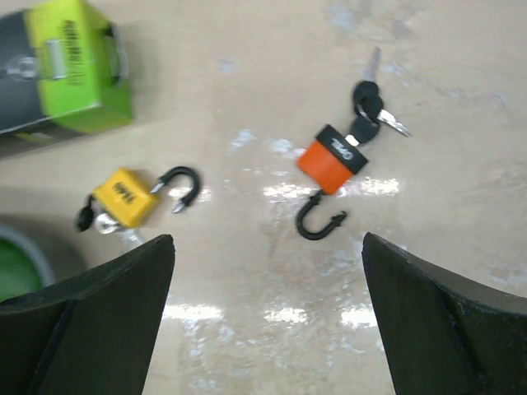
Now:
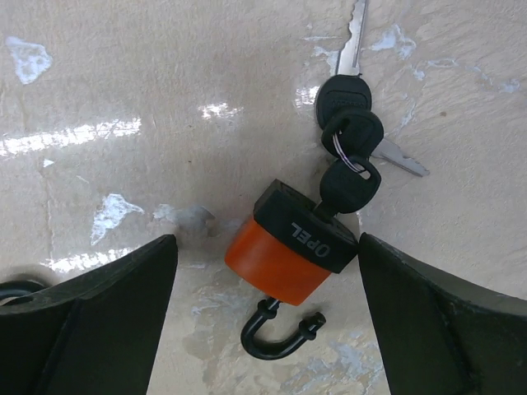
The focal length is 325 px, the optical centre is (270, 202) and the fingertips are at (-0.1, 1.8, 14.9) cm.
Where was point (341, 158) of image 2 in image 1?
[361, 114]
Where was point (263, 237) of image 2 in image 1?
[318, 146]
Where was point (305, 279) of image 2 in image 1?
[337, 174]
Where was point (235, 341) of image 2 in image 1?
[291, 228]
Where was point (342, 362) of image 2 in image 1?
[356, 255]
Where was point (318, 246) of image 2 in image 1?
[346, 152]
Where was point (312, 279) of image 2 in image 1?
[341, 175]
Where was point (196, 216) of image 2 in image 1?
[283, 145]
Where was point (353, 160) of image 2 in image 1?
[367, 115]
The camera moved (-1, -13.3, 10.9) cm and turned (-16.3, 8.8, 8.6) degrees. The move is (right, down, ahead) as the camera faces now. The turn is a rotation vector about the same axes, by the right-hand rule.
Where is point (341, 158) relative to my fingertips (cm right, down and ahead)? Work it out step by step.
Same point in image 1: (361, 114)
Lens distortion: small
Without the rotation = (361, 114) rotated by (16.3, -8.8, -8.6) degrees = (294, -3)
Disparity in y = -3 − 158 = -161 px
Pixels from centre = -3 − 202 = -205 px
Depth = (focal length × move down − pixels from centre × move ahead) ÷ disparity = (325 × (-13.3) − (-205) × 10.9) ÷ (-161) = (-4322.5 − (-2234.5)) ÷ (-161) = -2088 ÷ (-161) = 13.0 cm
Right of the camera = (x − centre x) × depth ÷ focal length = (341 − 270) × 13.0 ÷ 325 = 2.8 cm
Down from the camera = (y − centre y) × depth ÷ focal length = (158 − 202) × 13.0 ÷ 325 = -1.8 cm
Offset = (right, down, depth) − fingertips = (2.8, -1.8, 13.0) − (-0.1, 1.8, 14.9) = (2.9, -3.6, -1.9) cm
Is that point where the fingertips would close? no
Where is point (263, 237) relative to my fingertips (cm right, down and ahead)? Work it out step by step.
Same point in image 1: (318, 146)
Lens distortion: small
Without the rotation = (318, 146) rotated by (16.3, -8.8, -8.6) degrees = (253, 41)
Disparity in y = 41 − 237 = -196 px
Pixels from centre = 41 − 202 = -161 px
Depth = (focal length × move down − pixels from centre × move ahead) ÷ disparity = (325 × (-13.3) − (-161) × 10.9) ÷ (-196) = (-4322.5 − (-1754.9)) ÷ (-196) = -2567.6 ÷ (-196) = 13.1 cm
Right of the camera = (x − centre x) × depth ÷ focal length = (263 − 270) × 13.1 ÷ 325 = -0.3 cm
Down from the camera = (y − centre y) × depth ÷ focal length = (237 − 202) × 13.1 ÷ 325 = 1.4 cm
Offset = (right, down, depth) − fingertips = (-0.3, 1.4, 13.1) − (-0.1, 1.8, 14.9) = (-0.2, -0.4, -1.8) cm
Is that point where the fingertips would close? maybe
